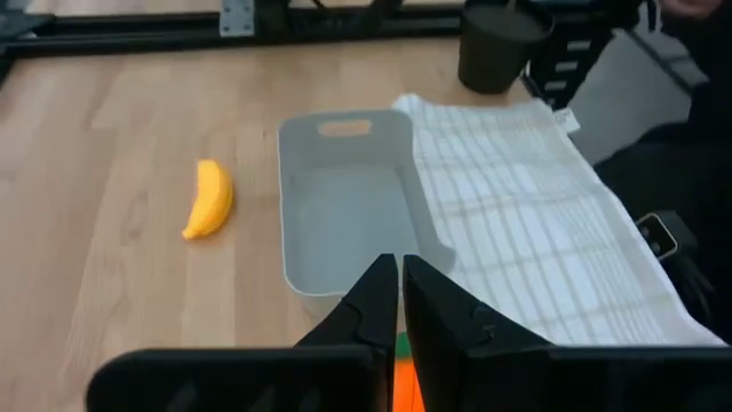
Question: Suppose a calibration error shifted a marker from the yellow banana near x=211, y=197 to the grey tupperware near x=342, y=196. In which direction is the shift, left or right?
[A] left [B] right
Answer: B

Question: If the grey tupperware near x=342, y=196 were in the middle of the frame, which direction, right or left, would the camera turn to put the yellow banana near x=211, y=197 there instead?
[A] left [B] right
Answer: A

